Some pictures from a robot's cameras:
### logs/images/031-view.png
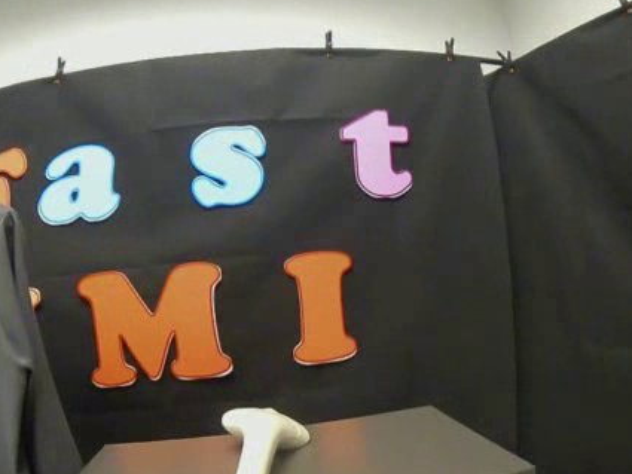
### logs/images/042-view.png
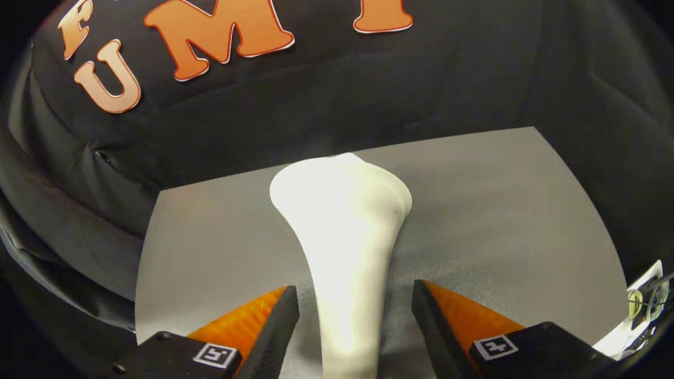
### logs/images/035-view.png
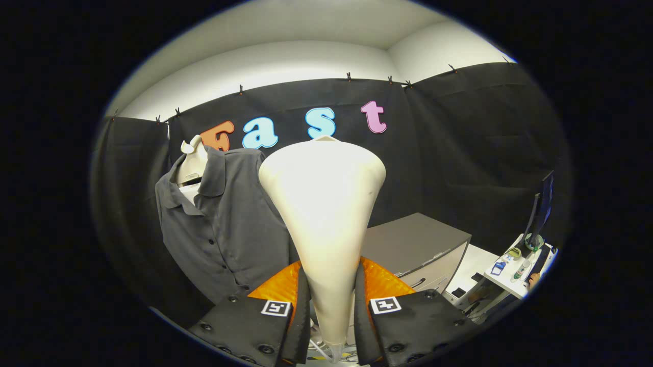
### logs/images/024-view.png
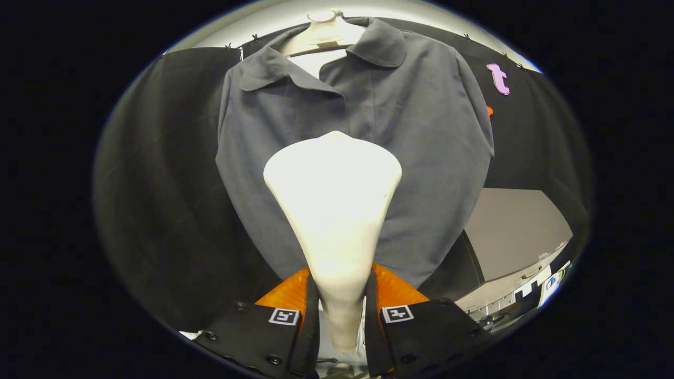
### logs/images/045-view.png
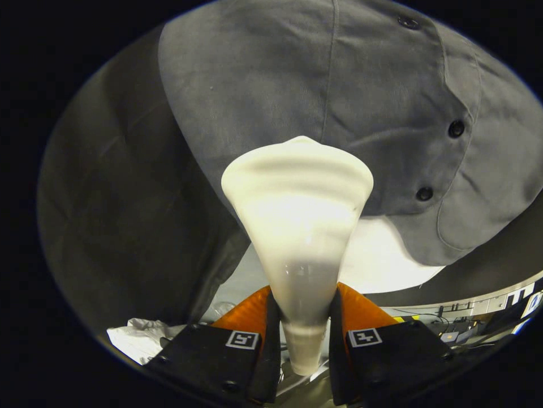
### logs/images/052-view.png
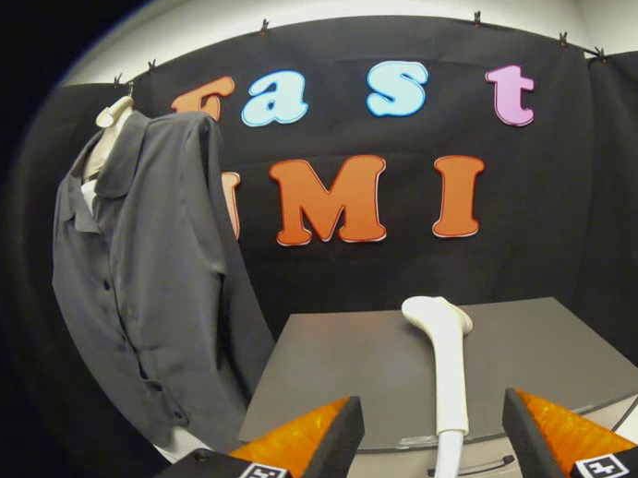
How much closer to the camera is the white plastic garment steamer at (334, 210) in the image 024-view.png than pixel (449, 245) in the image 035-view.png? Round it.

28 cm

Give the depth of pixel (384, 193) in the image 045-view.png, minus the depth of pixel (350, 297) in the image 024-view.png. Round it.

3 cm

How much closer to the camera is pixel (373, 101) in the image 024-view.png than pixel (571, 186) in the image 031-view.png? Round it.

105 cm

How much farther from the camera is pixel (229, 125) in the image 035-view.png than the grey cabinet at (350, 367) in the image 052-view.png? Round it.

46 cm

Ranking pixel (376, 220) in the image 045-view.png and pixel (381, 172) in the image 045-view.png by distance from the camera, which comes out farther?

pixel (376, 220) in the image 045-view.png

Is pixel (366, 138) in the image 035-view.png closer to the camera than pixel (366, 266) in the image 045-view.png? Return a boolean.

false

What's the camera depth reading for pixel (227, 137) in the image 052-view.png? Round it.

about 104 cm

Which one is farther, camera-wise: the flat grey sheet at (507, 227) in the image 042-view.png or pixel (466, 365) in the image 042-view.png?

the flat grey sheet at (507, 227) in the image 042-view.png

